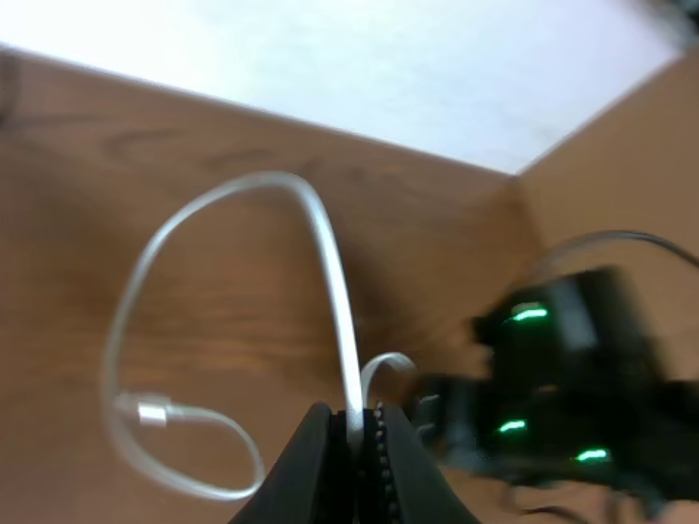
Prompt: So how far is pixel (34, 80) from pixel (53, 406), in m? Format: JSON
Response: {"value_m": 0.329}

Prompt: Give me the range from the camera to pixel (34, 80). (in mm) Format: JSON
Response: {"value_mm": 478}

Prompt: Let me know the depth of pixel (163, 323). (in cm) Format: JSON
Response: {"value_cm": 44.1}

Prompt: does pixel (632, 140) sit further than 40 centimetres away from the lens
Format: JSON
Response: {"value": true}

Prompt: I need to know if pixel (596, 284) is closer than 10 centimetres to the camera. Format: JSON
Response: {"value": false}

